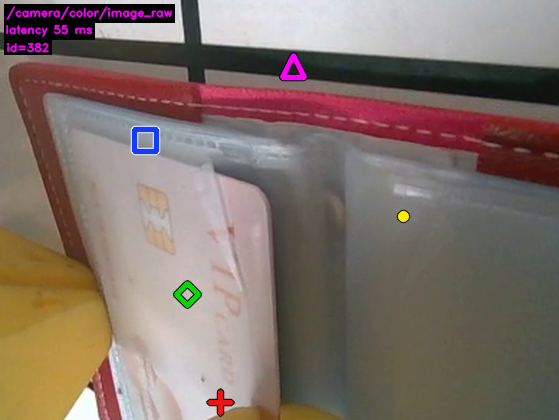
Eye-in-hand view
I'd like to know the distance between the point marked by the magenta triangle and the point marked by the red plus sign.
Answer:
About 0.063 m
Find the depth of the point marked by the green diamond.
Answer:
About 0.103 m
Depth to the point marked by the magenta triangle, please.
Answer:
About 0.082 m
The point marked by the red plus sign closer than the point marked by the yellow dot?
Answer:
No
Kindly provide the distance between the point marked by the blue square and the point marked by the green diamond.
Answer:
About 0.029 m
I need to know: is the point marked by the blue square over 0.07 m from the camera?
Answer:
Yes
